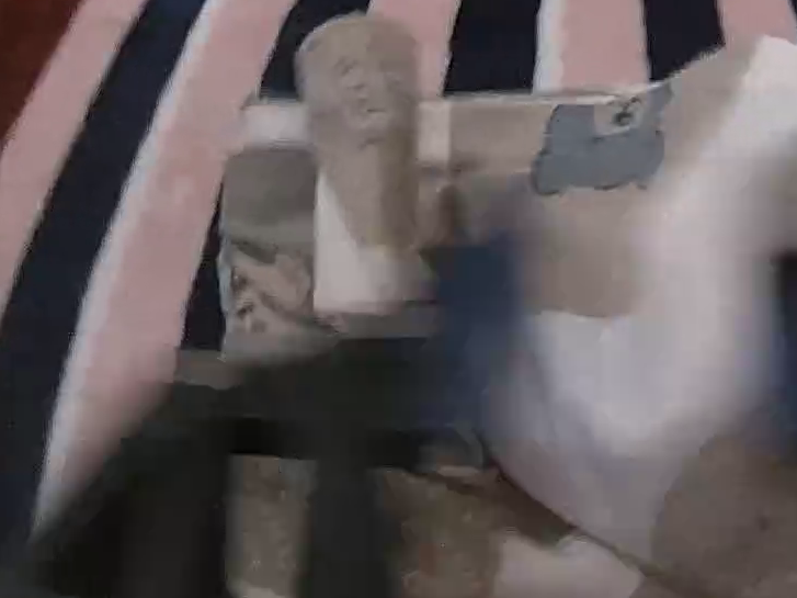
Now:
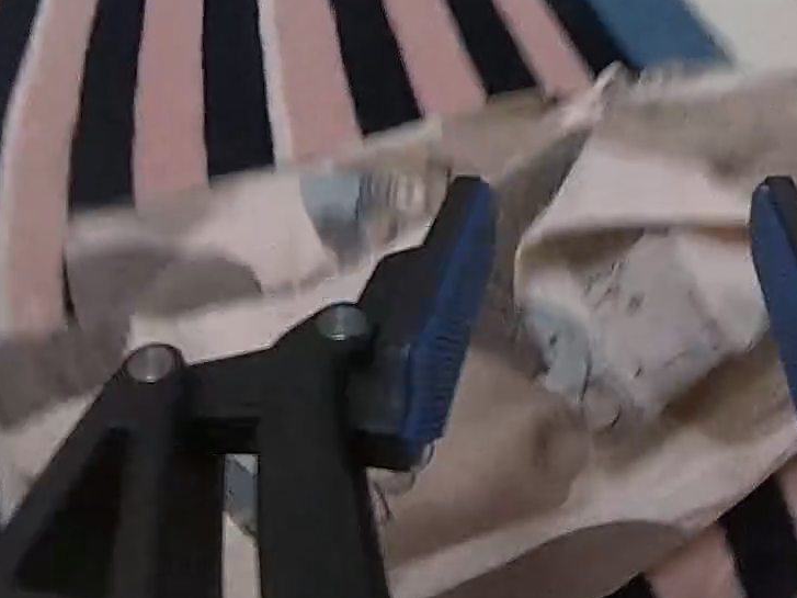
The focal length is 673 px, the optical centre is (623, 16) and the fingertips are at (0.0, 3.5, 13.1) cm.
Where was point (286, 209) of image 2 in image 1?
[523, 138]
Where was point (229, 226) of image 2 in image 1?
[439, 147]
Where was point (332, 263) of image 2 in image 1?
[563, 208]
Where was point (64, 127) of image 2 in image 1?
[280, 3]
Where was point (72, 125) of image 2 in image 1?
[292, 2]
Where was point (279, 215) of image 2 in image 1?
[510, 144]
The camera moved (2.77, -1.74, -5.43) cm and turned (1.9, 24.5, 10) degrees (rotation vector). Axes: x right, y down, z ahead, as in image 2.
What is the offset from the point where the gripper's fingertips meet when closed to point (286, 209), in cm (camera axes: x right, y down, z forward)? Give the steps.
In image 1: (523, 138)
Lens distortion: too large to triangulate
Depth ~ 21.6 cm
Right of the camera ~ -12.3 cm
Down from the camera ~ 7.0 cm
Offset = (right, down, depth) - fingertips = (-12.3, 7.0, 21.6) - (0.0, 3.5, 13.1) = (-12.3, 3.5, 8.5) cm
Between the fingers? no
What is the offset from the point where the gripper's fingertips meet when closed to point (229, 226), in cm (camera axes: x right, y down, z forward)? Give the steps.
In image 1: (439, 147)
Lens distortion: too large to triangulate
Depth ~ 19.9 cm
Right of the camera ~ -13.9 cm
Down from the camera ~ 7.4 cm
Offset = (right, down, depth) - fingertips = (-13.9, 7.4, 19.9) - (0.0, 3.5, 13.1) = (-13.9, 3.9, 6.8) cm
Between the fingers? no
